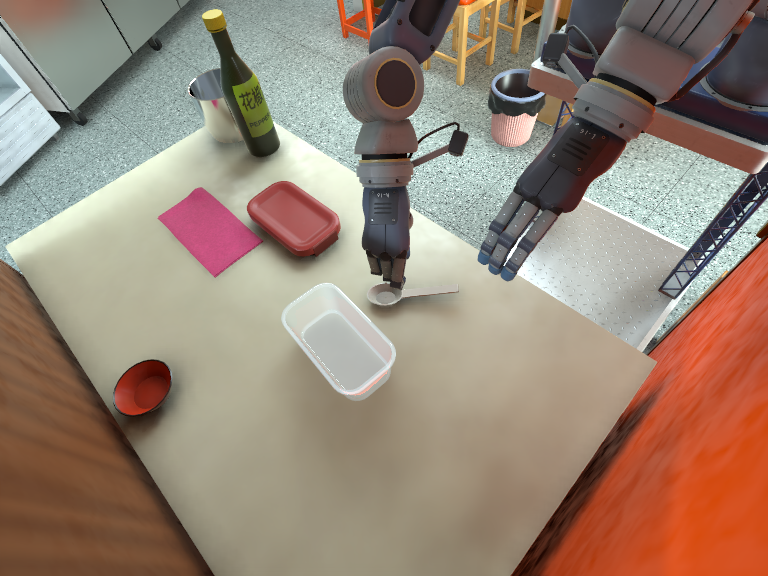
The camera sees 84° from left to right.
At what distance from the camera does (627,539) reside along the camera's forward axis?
28.4cm

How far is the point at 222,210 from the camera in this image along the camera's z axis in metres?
0.77

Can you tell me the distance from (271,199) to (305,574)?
0.56 m

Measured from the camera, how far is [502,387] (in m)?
0.55

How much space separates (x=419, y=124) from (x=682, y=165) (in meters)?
1.32

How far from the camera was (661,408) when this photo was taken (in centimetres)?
46.0

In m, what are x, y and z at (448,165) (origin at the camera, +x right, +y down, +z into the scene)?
(0.331, -0.629, 2.186)

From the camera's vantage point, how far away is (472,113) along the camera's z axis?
2.40 metres

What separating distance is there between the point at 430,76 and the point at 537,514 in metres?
2.68

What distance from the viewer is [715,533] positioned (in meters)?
0.19

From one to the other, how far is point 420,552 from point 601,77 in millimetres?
488

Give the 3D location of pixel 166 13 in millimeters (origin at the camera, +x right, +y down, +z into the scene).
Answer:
(-1569, -1980, 3069)

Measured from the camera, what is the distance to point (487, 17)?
8.876 feet

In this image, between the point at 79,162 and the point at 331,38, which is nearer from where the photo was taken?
the point at 79,162

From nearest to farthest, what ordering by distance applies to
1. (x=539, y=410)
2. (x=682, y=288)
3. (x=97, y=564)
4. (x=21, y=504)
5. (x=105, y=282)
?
1. (x=21, y=504)
2. (x=97, y=564)
3. (x=539, y=410)
4. (x=105, y=282)
5. (x=682, y=288)

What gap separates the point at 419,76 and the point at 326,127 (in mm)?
2167

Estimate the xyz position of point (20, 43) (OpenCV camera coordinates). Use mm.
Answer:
(-1897, -1276, 2221)

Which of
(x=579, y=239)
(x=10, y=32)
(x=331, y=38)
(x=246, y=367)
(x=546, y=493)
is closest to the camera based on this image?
(x=546, y=493)

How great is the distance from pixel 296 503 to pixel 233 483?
0.08 meters

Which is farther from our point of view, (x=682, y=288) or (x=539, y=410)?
(x=682, y=288)

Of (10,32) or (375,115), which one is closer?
(375,115)

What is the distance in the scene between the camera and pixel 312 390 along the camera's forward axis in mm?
569

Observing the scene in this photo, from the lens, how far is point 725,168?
199.7cm
